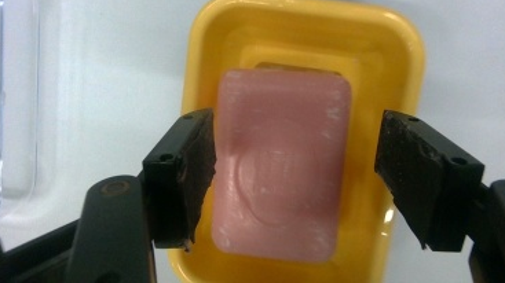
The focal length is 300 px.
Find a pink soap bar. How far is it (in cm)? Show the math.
Pixel: (285, 160)
Endpoints: (267, 257), (286, 70)
Size in pixels = sqrt((286 - 267)**2 + (257 - 70)**2) = 188 px
Physical size ~ 7.6 cm
Depth = focal length * physical size / size in pixels = 300 * 7.6 / 188 = 12.1 cm
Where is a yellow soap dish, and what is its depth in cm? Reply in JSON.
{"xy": [381, 41], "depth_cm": 12.1}
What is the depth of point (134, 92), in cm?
15.8
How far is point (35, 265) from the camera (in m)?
0.060
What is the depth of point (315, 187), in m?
0.115
